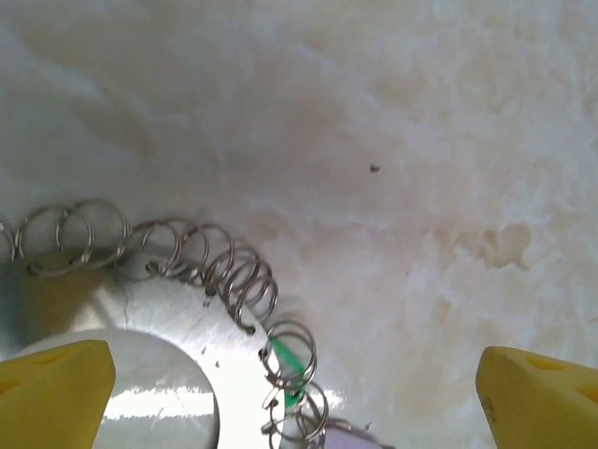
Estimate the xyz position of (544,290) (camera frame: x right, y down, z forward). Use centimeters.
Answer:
(15.6, 3.9, 22.6)

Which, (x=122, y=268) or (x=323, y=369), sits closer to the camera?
(x=122, y=268)

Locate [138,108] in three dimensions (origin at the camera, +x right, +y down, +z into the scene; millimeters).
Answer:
(-53, -41, 126)

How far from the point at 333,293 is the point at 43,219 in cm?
11.3

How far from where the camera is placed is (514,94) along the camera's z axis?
201mm

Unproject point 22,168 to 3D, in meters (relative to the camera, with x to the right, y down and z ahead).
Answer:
(-0.084, -0.018, 0.114)

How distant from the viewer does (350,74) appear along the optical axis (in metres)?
0.158

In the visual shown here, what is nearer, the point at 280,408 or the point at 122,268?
the point at 122,268

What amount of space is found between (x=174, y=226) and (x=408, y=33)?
137 mm

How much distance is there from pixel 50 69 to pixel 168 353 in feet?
0.339

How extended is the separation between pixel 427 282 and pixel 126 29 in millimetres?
168

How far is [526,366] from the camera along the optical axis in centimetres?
7.7

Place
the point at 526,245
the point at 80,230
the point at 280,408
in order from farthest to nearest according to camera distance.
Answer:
the point at 526,245 > the point at 280,408 > the point at 80,230

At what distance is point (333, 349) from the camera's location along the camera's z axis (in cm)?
16.6

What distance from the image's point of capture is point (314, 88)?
0.152 m

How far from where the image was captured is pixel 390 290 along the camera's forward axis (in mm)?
176

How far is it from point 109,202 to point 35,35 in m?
0.055

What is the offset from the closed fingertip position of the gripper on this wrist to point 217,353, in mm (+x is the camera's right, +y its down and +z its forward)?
(-30, 15, 50)

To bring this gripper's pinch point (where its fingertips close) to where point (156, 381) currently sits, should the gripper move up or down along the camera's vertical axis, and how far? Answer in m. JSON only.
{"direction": "down", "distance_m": 0.023}

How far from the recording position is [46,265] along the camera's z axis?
117mm

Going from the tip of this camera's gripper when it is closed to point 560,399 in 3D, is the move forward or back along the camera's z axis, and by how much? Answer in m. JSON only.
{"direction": "back", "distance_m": 0.027}

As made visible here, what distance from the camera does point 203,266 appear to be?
13.9 cm

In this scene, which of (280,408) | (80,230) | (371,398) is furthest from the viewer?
(371,398)

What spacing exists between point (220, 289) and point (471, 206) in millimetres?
138

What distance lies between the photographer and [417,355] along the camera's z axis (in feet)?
0.613

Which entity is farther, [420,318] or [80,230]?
[420,318]

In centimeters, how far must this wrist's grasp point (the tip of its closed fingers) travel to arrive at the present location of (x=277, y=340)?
6.2
